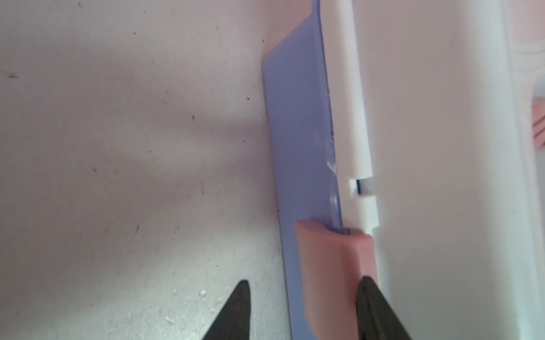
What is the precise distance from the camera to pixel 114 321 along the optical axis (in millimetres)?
136

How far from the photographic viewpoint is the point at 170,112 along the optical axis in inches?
5.77

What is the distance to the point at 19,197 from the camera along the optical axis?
120 millimetres

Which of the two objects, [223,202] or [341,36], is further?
[223,202]

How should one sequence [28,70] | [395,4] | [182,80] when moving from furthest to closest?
[182,80]
[28,70]
[395,4]

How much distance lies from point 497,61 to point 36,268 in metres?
0.18

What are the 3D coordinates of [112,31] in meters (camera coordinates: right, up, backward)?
(-0.077, 0.064, -0.134)

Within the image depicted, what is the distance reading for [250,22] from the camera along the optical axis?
0.17 metres

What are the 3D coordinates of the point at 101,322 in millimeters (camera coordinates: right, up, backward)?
(-74, -62, -134)

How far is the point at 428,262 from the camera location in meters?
0.08

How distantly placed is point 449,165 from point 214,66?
0.436 feet

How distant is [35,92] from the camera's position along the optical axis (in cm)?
12.2

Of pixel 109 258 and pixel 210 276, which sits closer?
pixel 109 258

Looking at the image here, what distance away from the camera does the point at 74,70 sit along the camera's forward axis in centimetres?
12.8

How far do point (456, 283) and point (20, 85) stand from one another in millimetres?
176

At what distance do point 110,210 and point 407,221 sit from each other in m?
0.13

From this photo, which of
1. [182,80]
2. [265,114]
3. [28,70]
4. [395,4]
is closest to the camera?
[395,4]

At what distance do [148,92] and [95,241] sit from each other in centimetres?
6.9

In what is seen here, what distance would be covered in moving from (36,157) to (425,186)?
0.15m

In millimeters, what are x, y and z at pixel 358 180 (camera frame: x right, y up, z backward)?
(33, -3, -97)

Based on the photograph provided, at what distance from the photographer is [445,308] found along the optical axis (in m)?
0.08

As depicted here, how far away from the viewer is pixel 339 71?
94 mm

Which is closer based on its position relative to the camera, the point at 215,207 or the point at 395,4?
the point at 395,4
